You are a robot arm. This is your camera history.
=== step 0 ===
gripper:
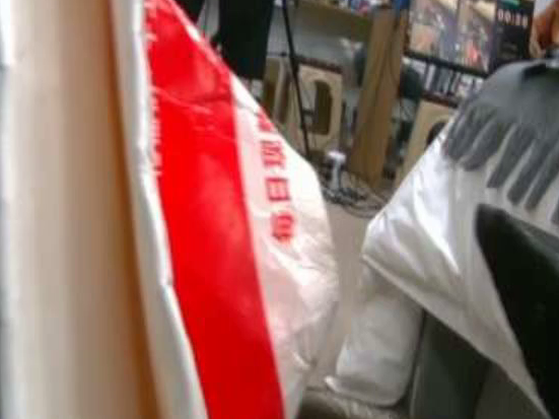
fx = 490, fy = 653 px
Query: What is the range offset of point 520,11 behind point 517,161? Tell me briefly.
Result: Relative to point 517,161, point 520,11 is further back by 1.56 meters.
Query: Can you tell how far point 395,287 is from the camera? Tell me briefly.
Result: Point 395,287 sits 0.88 meters from the camera.
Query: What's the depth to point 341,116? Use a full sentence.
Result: The distance from the camera to point 341,116 comes out to 2.87 meters.
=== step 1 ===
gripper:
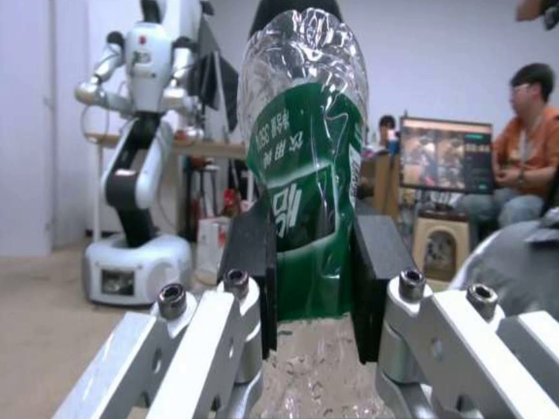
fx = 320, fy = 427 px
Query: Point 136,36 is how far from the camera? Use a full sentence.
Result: Relative to the camera, point 136,36 sits at a depth of 1.63 meters.
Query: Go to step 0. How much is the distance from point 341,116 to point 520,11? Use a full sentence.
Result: A straight line from point 341,116 to point 520,11 would be 0.98 meters long.
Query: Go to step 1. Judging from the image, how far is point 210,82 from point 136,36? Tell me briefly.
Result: Point 210,82 and point 136,36 are 1.33 meters apart.
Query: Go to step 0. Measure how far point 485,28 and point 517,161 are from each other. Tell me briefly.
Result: The straight-line distance between point 485,28 and point 517,161 is 1.75 meters.
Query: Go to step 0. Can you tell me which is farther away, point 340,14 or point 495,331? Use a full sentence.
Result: Of point 340,14 and point 495,331, the more distant from the viewpoint is point 340,14.
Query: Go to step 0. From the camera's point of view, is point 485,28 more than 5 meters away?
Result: No.
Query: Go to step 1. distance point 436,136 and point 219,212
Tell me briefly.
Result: The 3D distance between point 436,136 and point 219,212 comes to 2.11 meters.
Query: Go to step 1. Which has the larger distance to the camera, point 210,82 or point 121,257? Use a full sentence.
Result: Of the two, point 210,82 and point 121,257, the farther is point 210,82.
